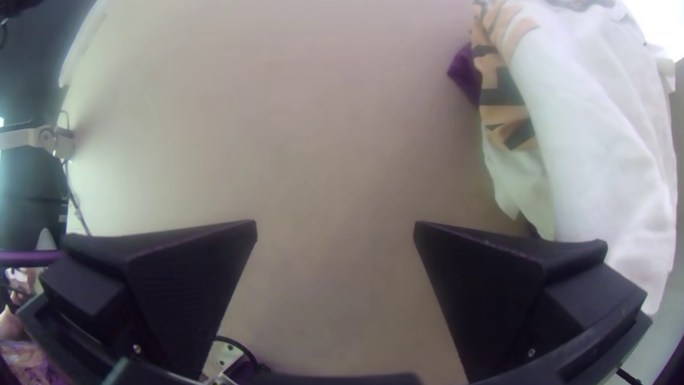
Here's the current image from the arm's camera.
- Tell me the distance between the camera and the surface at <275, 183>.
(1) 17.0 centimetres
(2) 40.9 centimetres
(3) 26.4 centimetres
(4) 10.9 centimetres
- (3) 26.4 centimetres
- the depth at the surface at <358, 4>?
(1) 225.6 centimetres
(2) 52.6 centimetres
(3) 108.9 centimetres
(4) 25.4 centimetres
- (4) 25.4 centimetres
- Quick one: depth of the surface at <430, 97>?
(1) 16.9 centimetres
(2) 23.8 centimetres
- (2) 23.8 centimetres
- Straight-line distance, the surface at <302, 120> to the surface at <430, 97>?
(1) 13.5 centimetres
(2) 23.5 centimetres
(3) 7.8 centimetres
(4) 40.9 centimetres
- (1) 13.5 centimetres
